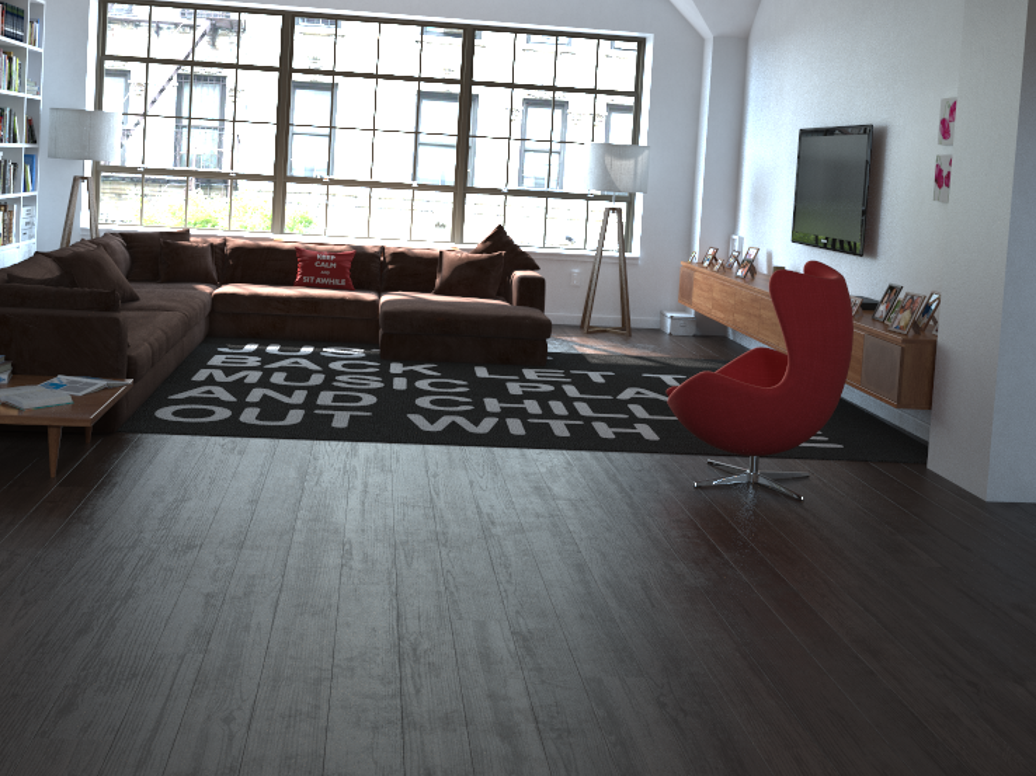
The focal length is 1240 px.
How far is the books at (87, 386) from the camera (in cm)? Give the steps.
Endpoints: (49, 379), (129, 385)
True size ~ 35.2 cm
Apparent size = sqrt((129 - 49)**2 + (385 - 379)**2) = 80 px
Depth = focal length * true size / apparent size = 1240 * 35.2 / 80 = 545.6 cm
